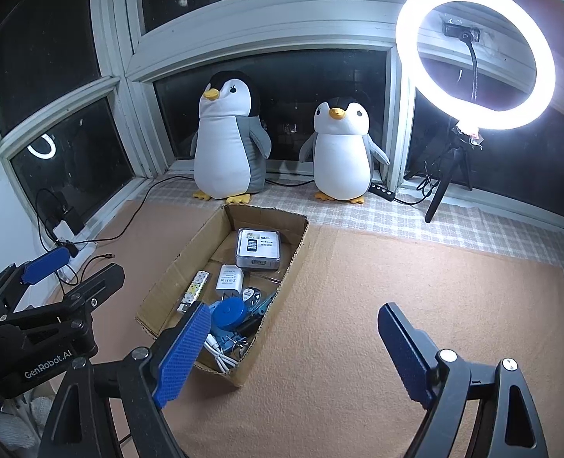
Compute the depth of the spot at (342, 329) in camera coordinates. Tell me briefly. About 0.297 m.
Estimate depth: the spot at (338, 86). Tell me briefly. 0.447 m or so.
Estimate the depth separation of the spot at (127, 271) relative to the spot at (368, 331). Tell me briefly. Looks like 0.135 m.
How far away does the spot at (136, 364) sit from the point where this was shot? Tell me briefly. About 0.062 m.
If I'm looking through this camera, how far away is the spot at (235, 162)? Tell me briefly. 0.498 m or so.
